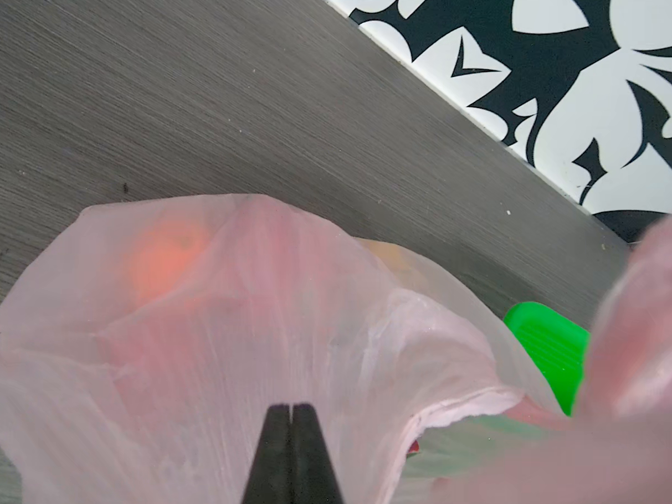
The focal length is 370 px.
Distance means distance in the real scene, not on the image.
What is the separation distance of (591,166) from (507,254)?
26.9 centimetres

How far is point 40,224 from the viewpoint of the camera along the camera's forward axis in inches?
9.82

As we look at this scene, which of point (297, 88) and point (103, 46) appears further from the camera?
point (297, 88)

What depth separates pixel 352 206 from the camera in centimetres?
43.4

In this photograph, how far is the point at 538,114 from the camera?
2.065 ft

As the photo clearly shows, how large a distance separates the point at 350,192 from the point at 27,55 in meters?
0.329

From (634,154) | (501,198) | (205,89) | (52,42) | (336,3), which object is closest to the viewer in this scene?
(52,42)

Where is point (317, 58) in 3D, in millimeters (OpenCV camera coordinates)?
(-24, -223, 441)

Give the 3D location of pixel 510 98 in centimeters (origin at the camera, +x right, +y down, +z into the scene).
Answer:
(26.9, -22.7, 60.8)

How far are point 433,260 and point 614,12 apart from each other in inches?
13.95

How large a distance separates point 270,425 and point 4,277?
0.863ft

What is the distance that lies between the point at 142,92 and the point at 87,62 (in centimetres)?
4.9

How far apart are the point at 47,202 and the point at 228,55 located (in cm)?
22.5

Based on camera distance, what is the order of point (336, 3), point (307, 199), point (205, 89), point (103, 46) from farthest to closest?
point (336, 3)
point (307, 199)
point (205, 89)
point (103, 46)

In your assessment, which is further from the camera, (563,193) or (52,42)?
(563,193)

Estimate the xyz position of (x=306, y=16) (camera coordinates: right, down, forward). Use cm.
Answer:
(-3.8, -27.8, 44.4)

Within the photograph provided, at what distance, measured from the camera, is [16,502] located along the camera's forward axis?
0.224m

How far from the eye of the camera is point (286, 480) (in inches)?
2.91

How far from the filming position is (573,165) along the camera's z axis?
0.716 meters

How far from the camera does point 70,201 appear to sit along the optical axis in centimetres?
26.3

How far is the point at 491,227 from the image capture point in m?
0.582

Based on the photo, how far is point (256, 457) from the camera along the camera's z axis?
3.07 inches

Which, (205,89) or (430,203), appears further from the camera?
(430,203)
